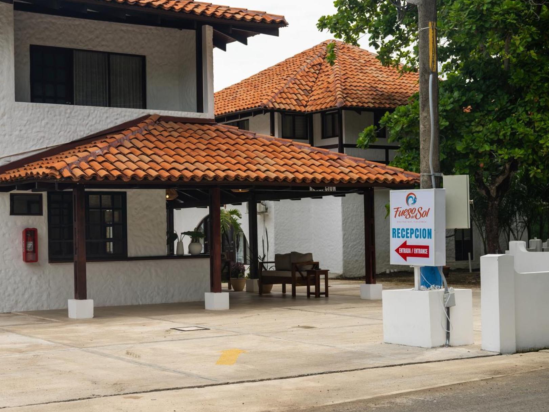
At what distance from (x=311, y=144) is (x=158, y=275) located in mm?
11230

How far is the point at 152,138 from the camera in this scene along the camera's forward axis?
16.0 m

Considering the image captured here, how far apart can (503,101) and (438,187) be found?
37.5ft

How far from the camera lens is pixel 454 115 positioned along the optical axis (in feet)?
71.9

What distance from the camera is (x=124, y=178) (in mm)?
13715

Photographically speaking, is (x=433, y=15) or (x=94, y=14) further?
(x=94, y=14)

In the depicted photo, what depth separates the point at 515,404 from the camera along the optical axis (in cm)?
719

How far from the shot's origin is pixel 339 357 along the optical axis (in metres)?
9.87

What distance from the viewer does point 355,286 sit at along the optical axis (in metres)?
22.7

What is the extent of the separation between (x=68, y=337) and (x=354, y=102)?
1574 cm

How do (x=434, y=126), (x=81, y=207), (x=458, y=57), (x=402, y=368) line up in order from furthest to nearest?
(x=458, y=57)
(x=81, y=207)
(x=434, y=126)
(x=402, y=368)

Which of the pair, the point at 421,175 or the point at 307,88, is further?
the point at 307,88

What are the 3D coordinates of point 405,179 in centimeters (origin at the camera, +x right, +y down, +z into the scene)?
(270, -55, 1688)

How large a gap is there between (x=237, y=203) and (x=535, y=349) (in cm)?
1335

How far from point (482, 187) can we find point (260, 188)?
30.2 feet

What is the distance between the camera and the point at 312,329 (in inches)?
498

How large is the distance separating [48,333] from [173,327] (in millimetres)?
1937

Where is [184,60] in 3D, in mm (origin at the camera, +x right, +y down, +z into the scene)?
(-2036, -3294, 18411)

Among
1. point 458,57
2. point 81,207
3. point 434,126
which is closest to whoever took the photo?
point 434,126

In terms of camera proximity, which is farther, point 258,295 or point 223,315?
point 258,295

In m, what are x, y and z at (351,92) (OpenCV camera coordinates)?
(2.46, -3.64, 26.29)

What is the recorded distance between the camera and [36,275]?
15780 mm

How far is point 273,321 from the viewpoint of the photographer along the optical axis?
13.8 m
